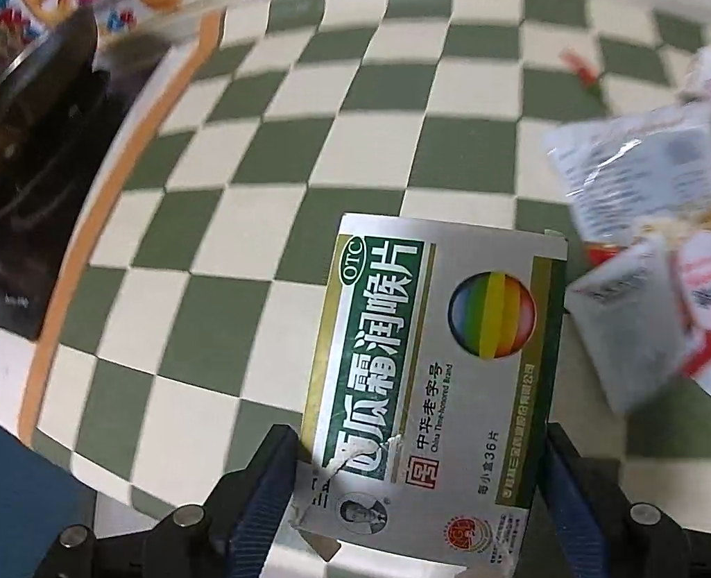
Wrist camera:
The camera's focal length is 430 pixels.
* **the point at <268, 91> depth (from camera):** 371 millimeters
* **the point at <177, 422> depth from viewpoint:** 248 millimeters
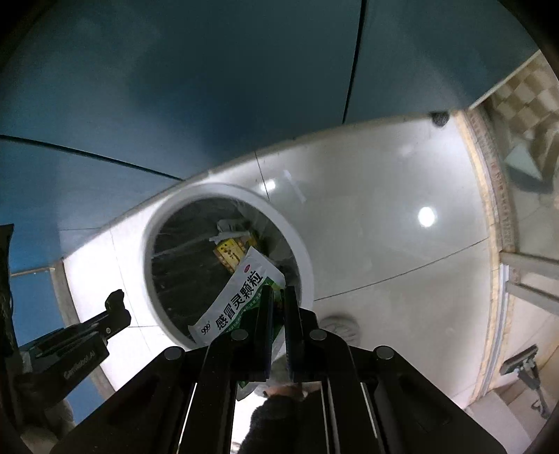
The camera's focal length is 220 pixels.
* **the white-and-green medicine sachet at <238, 297> depth (from camera):** 141 millimeters
* **the point at <151, 236> depth from viewpoint:** 263 millimeters
